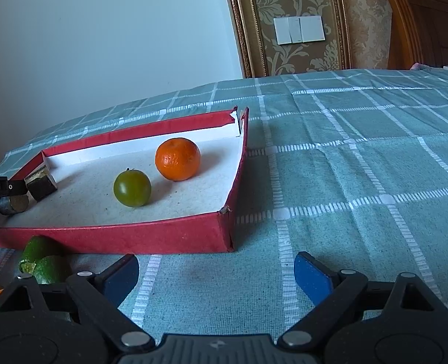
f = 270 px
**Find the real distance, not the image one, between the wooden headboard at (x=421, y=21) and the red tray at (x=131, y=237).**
Approximately 49.4 inches.

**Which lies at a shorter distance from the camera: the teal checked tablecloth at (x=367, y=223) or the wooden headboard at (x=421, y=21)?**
The teal checked tablecloth sits closer.

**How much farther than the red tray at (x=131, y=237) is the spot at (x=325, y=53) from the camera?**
I'd say 25.7 inches.

